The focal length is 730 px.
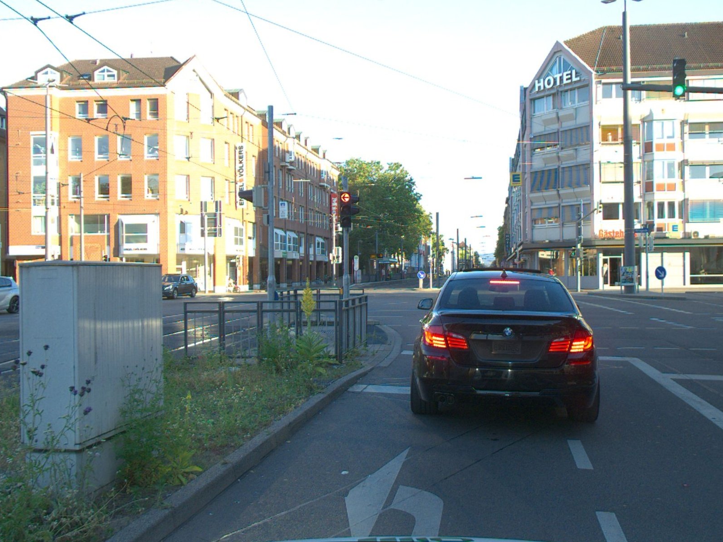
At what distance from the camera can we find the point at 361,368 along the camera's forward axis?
422 inches

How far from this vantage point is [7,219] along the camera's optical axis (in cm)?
6269

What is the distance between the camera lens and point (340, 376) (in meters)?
9.94

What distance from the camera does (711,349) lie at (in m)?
14.1

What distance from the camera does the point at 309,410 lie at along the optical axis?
7260mm

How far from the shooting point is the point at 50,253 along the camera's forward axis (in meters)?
51.2

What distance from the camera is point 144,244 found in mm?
62477

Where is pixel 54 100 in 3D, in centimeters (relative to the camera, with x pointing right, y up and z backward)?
(-2623, 1387, -6290)

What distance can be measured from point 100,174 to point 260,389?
195 feet

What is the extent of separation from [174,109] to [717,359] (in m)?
57.3

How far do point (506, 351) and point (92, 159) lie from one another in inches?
2470

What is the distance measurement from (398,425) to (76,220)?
204 feet

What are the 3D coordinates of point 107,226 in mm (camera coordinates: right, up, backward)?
(-21913, 3663, -63494)

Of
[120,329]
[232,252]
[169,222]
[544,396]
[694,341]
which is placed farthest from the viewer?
[232,252]

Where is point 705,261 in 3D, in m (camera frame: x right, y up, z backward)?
(29.95, 0.81, -62.95)

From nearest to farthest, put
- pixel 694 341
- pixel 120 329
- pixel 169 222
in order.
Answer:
pixel 120 329 < pixel 694 341 < pixel 169 222

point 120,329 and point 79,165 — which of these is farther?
point 79,165

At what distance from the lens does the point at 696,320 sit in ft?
72.6

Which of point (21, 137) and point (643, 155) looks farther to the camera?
point (21, 137)

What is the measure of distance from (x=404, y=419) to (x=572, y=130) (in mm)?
56159

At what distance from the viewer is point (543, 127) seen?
61953 millimetres

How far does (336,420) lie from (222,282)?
59664 millimetres

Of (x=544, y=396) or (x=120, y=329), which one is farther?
(x=544, y=396)
